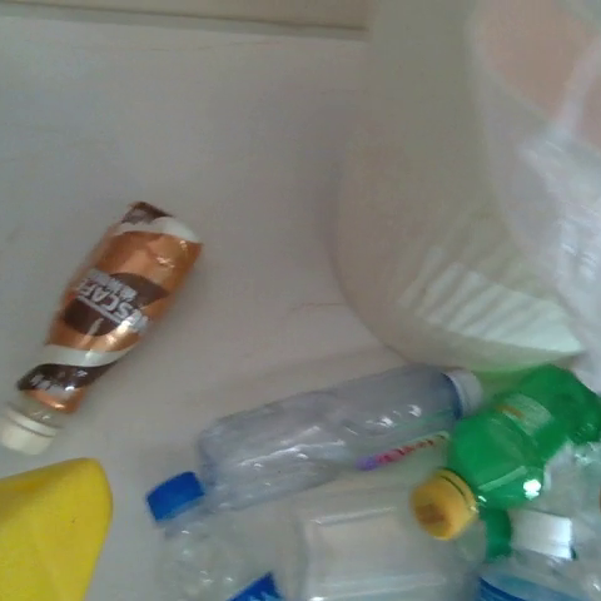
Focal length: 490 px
Q: Looking from the camera, should the label 'the green bottle at (508, 457) is on the left of the copper bottle at (108, 313)' be rejected?
A: yes
Q: In which direction, right or left, would the green bottle at (508, 457) travel across the frame if it were taken away from the middle?
A: right
